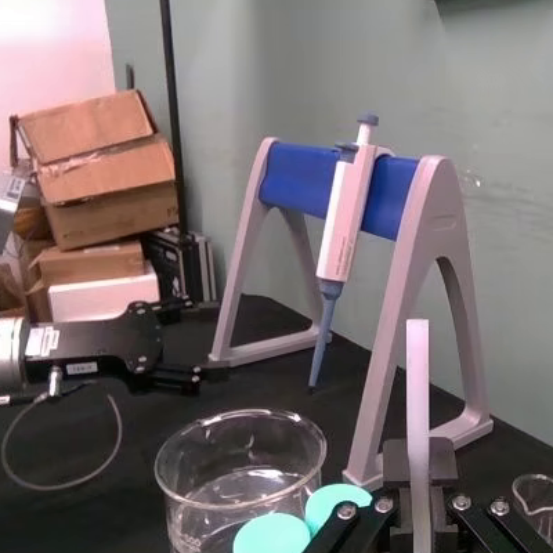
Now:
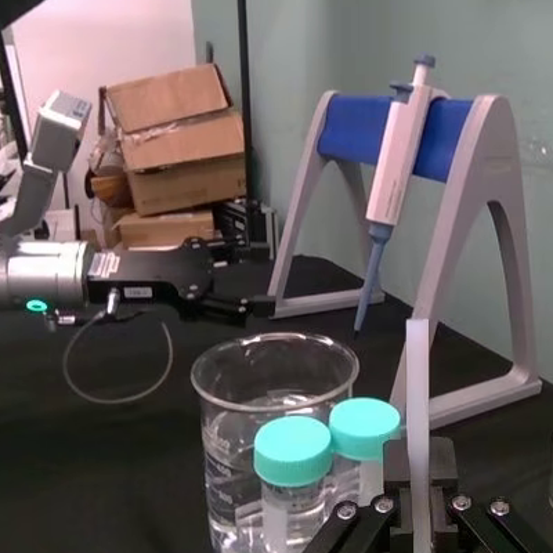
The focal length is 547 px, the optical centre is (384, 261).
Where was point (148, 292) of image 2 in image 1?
[93, 367]
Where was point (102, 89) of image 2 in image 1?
[14, 118]
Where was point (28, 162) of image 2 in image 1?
out of view
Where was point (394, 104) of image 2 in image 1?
[340, 163]
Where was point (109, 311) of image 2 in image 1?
[52, 393]
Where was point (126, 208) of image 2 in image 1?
[44, 241]
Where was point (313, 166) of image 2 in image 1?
[255, 214]
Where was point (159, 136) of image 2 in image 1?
[80, 166]
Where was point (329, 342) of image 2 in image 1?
[296, 418]
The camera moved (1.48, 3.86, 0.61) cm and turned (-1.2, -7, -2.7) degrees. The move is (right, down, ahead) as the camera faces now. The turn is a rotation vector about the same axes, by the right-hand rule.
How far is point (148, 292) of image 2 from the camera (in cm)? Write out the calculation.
Same point in image 1: (93, 367)
Lens distortion: small
Corrected for the turn = (93, 367) rotated by (1.2, 7, 2.7) degrees = (171, 338)
Disparity in y = 338 - 292 = 46 px
Pixels from centre = 338 - 261 = 77 px
Depth = (focal length · move down - pixels from centre · move ahead) / disparity = (547 · 3.86 - 77 · 0.61) / 46 = (2111.42 - 46.97) / 46 = 2064.45 / 46 = 44.9 cm
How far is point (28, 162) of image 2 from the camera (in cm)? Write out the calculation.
Same point in image 1: out of view, so can't triangulate
Depth by eye ≈ 36.4 cm
